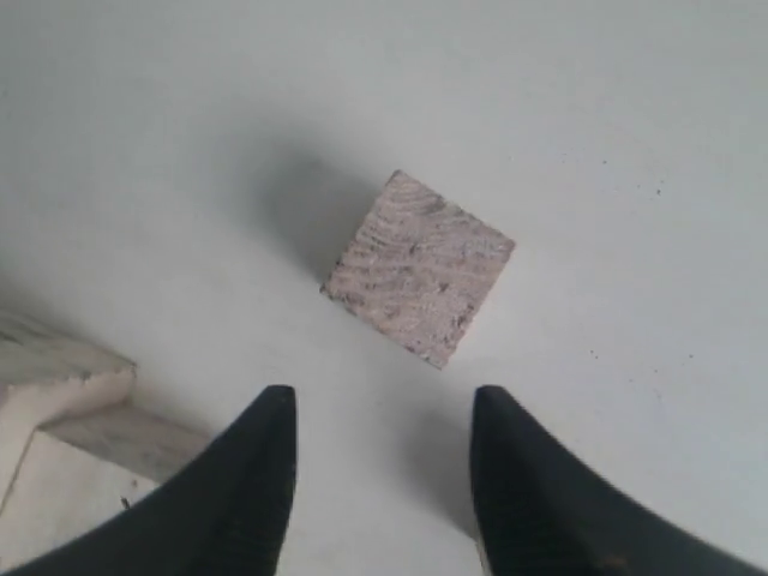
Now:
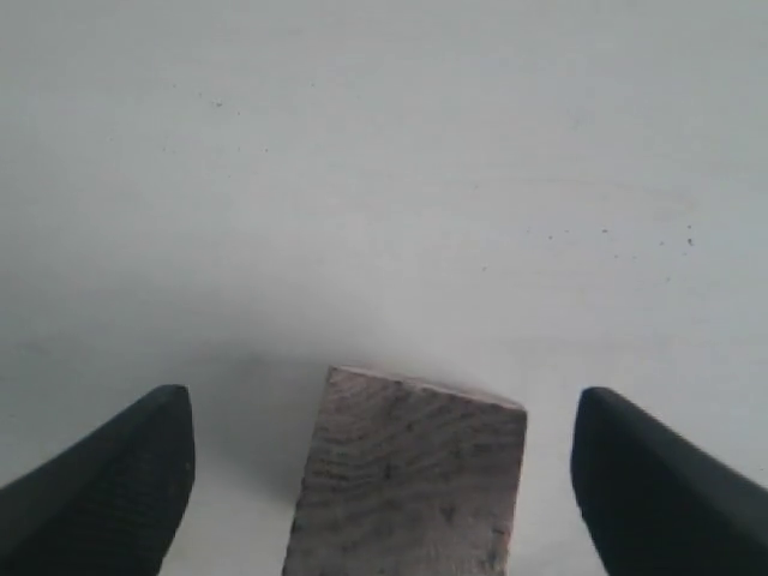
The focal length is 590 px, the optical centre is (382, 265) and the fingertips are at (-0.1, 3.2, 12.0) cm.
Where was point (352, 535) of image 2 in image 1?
[375, 280]
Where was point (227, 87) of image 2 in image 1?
out of view
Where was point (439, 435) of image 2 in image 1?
[454, 238]
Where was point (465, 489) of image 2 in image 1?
[459, 275]
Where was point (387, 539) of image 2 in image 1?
[397, 289]
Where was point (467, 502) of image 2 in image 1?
[457, 284]
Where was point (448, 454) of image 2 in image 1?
[456, 251]
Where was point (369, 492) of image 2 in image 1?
[396, 257]
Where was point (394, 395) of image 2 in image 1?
[434, 202]
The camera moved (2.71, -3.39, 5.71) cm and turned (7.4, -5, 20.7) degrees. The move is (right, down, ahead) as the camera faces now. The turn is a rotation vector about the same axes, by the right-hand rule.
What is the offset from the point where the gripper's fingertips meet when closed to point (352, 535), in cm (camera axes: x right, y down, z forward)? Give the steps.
Match in image 1: (375, 280)
Lens distortion: small
Without the rotation = (375, 280) rotated by (-7.4, 5, -20.7) degrees = (445, 348)
Shift in y = 348 - 535 = -187 px
Pixels from centre = 348 - 265 = 83 px
Depth = (focal length · move down - pixels from centre · move ahead) / shift = (590 · (-3.39) - 83 · 5.71) / (-187) = (-2000.1 - 473.93) / (-187) = -2474.03 / (-187) = 13.2 cm
Right of the camera = (x - centre x) · depth / focal length = (352 - 382) · 13.2 / 590 = -0.7 cm
Down from the camera = (y - centre y) · depth / focal length = (535 - 265) · 13.2 / 590 = 6.0 cm
Offset = (right, down, depth) - fingertips = (-0.7, 6.0, 13.2) - (-0.1, 3.2, 12.0) = (-0.6, 2.8, 1.2) cm
Between the fingers? no
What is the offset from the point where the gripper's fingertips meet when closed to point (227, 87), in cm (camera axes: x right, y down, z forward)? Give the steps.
Match in image 1: out of view, so can't triangulate
Estimated depth ≈ 21.9 cm
Right of the camera = (x - centre x) · depth / focal length = (227 - 382) · 21.9 / 590 = -5.8 cm
Down from the camera = (y - centre y) · depth / focal length = (87 - 265) · 21.9 / 590 = -6.6 cm
Offset = (right, down, depth) - fingertips = (-5.8, -6.6, 21.9) - (-0.1, 3.2, 12.0) = (-5.7, -9.8, 9.9) cm
Between the fingers? no
